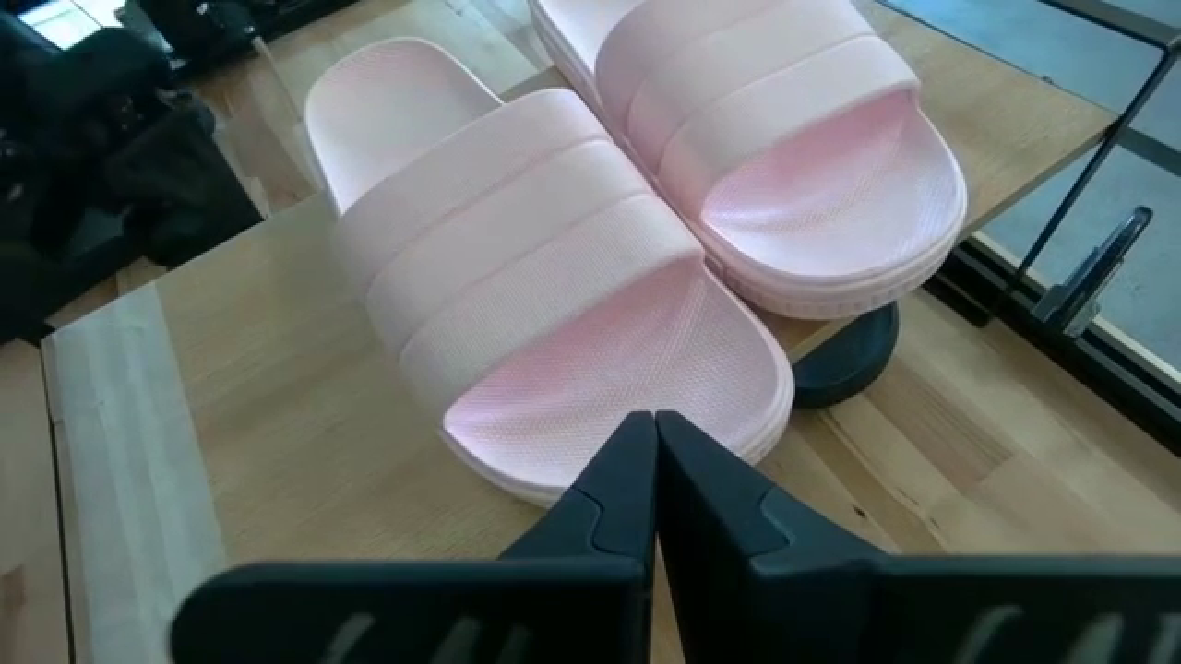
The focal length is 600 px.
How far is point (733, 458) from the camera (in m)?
0.08
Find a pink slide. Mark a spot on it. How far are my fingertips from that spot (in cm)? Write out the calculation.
Where the fingertips would meet: pixel (659, 434), depth ≈ 10.9 cm
Pink slide: pixel (560, 321), depth ≈ 16.4 cm
Forward = object depth - fingertip depth = 16.4 - 10.9 = 5.5 cm
Right of the fingertips ≈ -2.2 cm
Down from the fingertips ≈ -2.1 cm
Straight-line distance = √(forward² + right² + down²) = √(5.5² + (-2.2)² + (-2.1)²) = 6.3 cm
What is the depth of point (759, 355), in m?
0.18
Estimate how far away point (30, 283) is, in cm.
45.1
